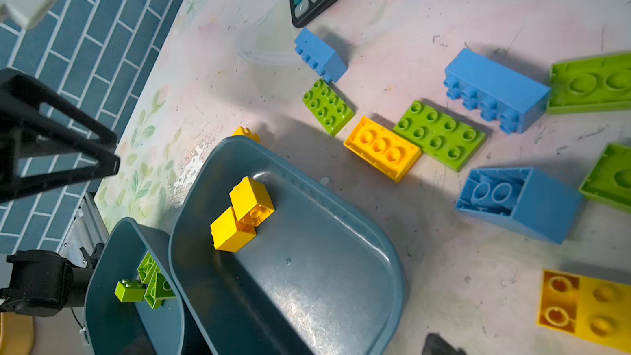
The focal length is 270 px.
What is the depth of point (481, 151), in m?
0.213
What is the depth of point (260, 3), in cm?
44.5
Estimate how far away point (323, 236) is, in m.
0.272
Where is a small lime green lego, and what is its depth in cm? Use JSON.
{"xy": [322, 100], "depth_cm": 30.5}
